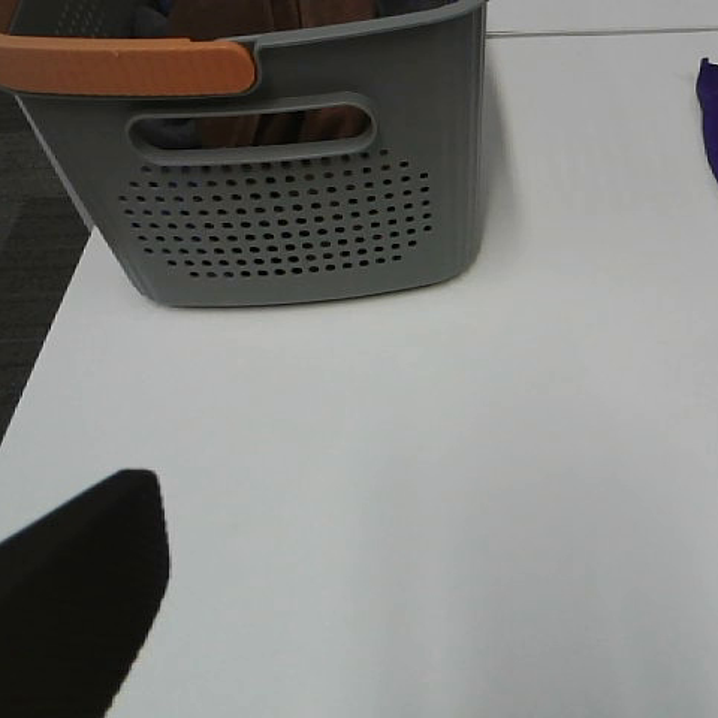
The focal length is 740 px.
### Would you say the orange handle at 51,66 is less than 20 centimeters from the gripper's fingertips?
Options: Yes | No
No

